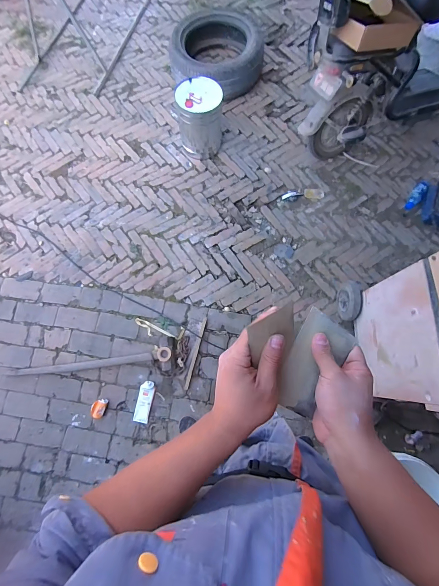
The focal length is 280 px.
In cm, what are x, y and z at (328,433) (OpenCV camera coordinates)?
(12.7, 16.3, 32.4)

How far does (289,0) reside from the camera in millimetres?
1913

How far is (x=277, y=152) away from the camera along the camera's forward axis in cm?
166.6

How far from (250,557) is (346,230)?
161.3cm

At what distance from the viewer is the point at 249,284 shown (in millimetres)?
1481

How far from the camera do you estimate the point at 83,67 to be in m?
1.833

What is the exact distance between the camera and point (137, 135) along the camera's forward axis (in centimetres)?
172.0

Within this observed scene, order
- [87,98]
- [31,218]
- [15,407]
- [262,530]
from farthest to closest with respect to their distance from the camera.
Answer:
[87,98] → [31,218] → [15,407] → [262,530]

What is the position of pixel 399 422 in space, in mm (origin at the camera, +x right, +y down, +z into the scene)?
(846, 607, 1310)

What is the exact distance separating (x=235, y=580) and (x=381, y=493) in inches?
6.95

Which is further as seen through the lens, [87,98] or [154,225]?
[87,98]

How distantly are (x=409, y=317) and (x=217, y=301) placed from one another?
83.1 centimetres

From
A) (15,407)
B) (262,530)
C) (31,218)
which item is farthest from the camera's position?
(31,218)

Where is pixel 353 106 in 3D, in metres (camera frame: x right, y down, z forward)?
(0.665, -0.926, 1.387)

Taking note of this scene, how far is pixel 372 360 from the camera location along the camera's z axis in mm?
1198

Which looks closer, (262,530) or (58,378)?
(262,530)

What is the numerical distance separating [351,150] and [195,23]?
1.210m

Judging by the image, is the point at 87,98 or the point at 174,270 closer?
the point at 174,270

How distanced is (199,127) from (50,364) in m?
1.425

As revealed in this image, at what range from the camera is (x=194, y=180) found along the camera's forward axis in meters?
1.637

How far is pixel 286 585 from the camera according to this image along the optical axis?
0.181 m

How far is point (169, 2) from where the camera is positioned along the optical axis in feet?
6.391

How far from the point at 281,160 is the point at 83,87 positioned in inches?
53.96
